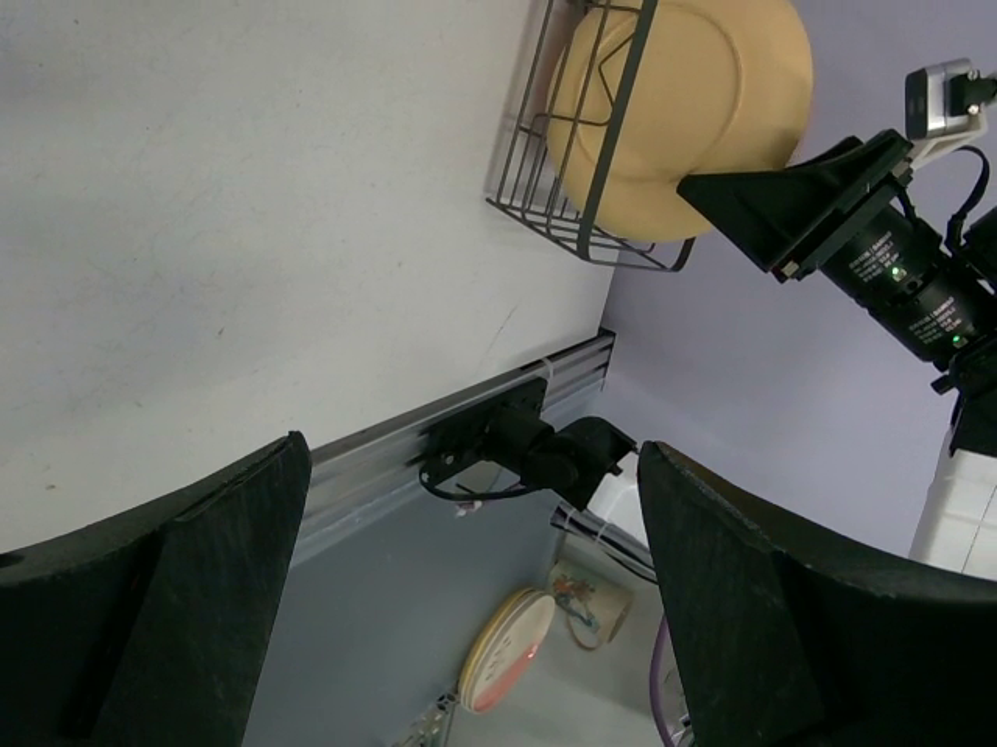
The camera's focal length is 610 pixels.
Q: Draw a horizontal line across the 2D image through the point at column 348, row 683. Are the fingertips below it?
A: no
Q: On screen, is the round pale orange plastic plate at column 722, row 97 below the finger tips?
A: no
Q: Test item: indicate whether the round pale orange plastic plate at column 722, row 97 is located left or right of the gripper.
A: right
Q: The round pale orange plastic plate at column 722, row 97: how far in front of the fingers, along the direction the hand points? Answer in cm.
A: 32.5 centimeters
